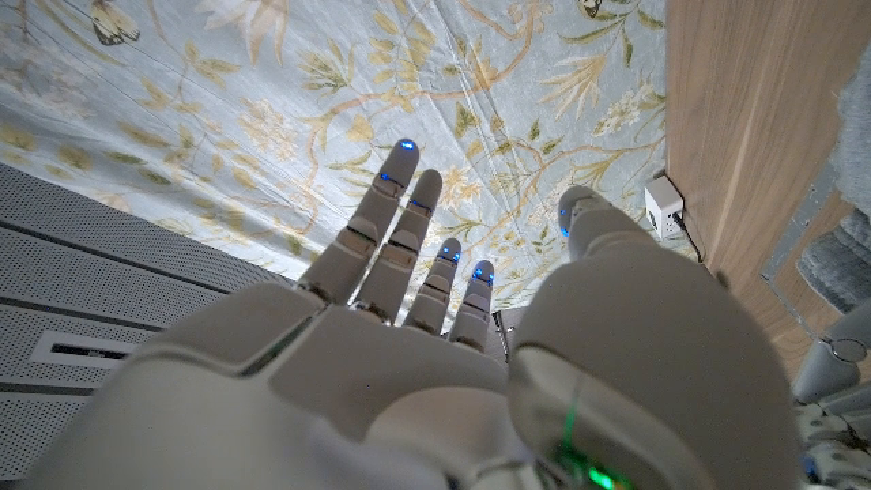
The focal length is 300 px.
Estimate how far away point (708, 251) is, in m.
0.634
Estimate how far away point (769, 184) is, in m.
0.364
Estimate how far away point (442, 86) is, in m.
0.431
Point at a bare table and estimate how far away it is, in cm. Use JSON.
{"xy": [762, 124], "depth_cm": 33.1}
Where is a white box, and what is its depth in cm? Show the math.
Position in the image: (663, 208)
Edges: (660, 176), (669, 236)
Span in the image = √((669 - 660)² + (236 - 176)²) = 61 px
Physical span ≈ 14.3 cm
Distance from the camera = focal length · physical span / span in the image = 300 · 14.3 / 61 = 70.3 cm
